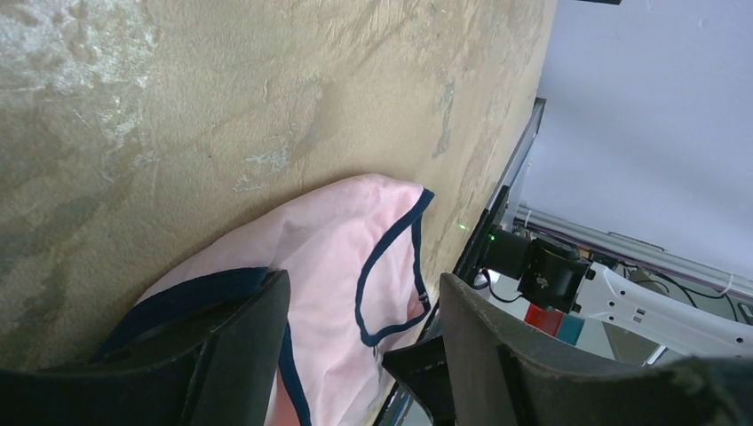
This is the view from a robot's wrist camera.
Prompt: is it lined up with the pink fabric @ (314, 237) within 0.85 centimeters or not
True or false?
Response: False.

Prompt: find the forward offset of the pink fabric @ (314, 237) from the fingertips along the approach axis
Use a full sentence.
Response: Along the tool axis, the pink fabric @ (314, 237) sits beyond the tool tip by 19 millimeters.

